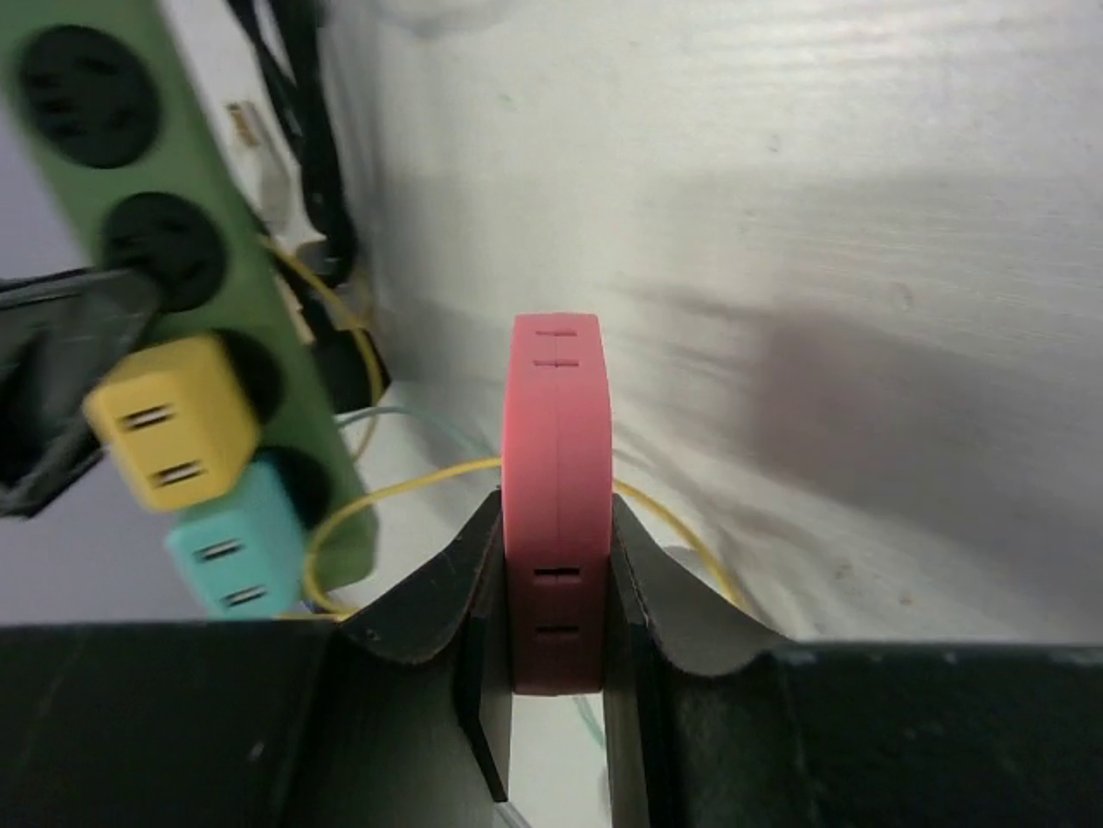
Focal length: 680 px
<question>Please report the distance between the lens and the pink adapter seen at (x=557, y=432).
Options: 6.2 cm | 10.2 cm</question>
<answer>10.2 cm</answer>
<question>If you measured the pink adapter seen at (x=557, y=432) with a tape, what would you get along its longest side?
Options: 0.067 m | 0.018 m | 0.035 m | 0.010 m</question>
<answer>0.067 m</answer>
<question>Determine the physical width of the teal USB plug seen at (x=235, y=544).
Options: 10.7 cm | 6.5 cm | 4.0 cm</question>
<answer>4.0 cm</answer>
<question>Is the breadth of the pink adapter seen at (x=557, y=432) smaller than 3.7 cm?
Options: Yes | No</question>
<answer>Yes</answer>
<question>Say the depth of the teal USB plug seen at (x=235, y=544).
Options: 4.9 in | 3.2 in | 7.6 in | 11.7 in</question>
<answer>7.6 in</answer>
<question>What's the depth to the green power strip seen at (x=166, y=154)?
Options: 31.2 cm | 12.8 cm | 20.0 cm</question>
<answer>20.0 cm</answer>
